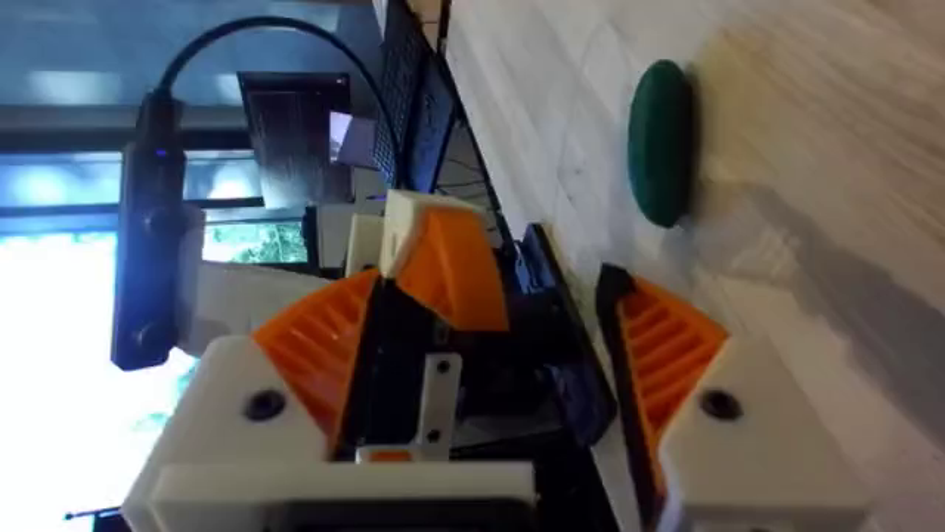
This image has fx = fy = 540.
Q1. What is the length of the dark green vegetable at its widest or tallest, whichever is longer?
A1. about 4 inches

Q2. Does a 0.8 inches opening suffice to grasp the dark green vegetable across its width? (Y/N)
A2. N

